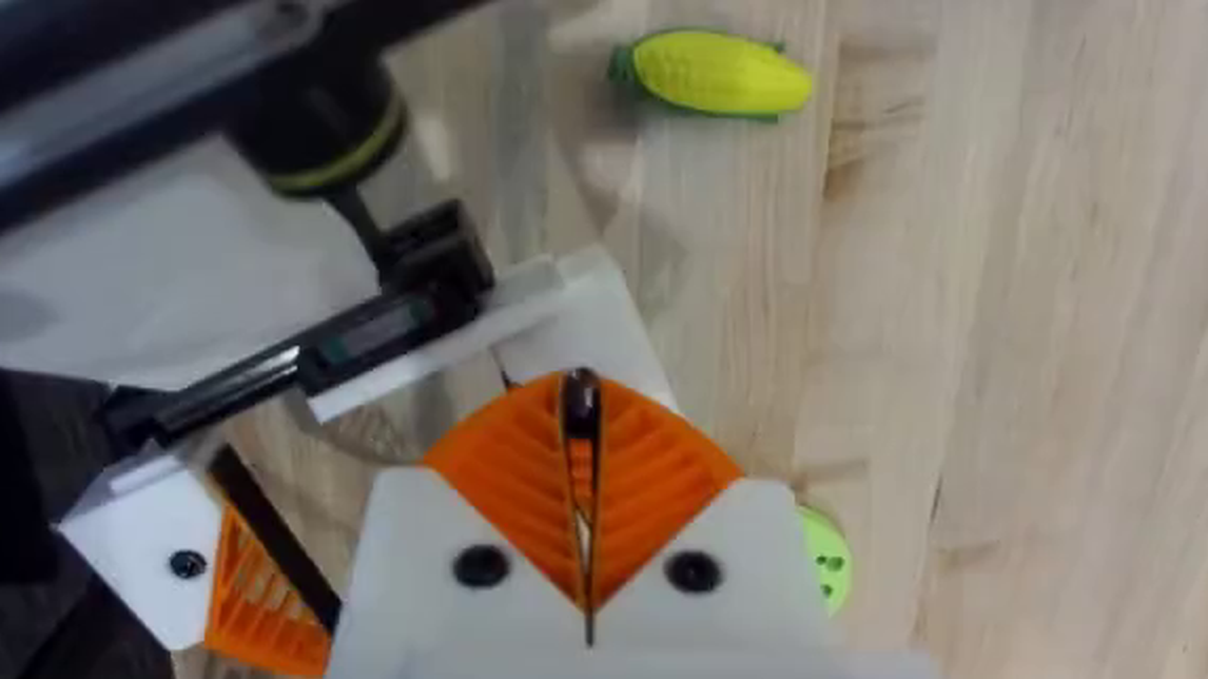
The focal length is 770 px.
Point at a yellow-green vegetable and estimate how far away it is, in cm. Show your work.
Position in the image: (711, 72)
Edges: (615, 53), (809, 92)
Span in pixels = sqrt((809 - 615)**2 + (92 - 53)**2) = 198 px
Physical span ~ 8.7 cm
Depth = focal length * physical span / span in pixels = 770 * 8.7 / 198 = 33.8 cm
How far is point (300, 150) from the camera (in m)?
0.078
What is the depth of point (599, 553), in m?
0.149
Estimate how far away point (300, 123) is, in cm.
7.4
